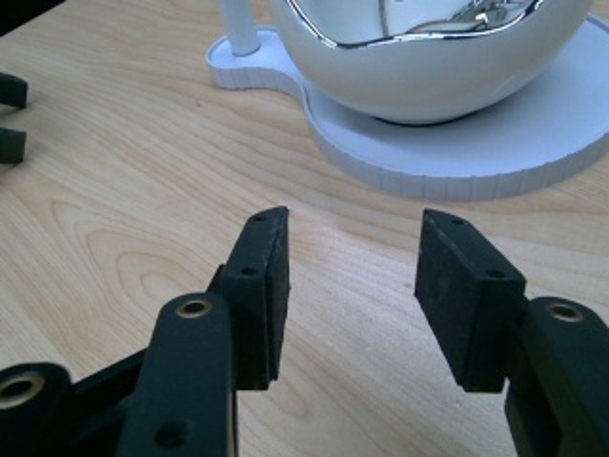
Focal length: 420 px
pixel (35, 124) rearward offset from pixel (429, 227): 222 mm
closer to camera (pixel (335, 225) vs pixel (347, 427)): Pixel (347, 427)
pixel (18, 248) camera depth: 231 mm
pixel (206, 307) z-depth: 71 mm
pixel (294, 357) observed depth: 155 mm
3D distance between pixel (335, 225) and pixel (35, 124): 262 mm
